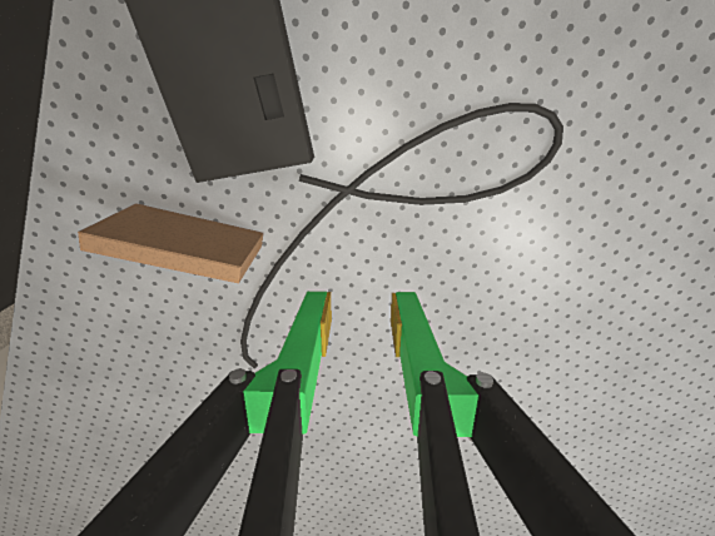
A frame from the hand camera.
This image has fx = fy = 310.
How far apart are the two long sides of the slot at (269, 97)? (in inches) approx. 0.5 in
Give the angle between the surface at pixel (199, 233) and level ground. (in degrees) approx. 90°
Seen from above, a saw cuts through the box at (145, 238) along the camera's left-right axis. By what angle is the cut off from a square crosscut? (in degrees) approx. 75°
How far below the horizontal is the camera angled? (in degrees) approx. 60°
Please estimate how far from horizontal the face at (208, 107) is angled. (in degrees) approx. 0°
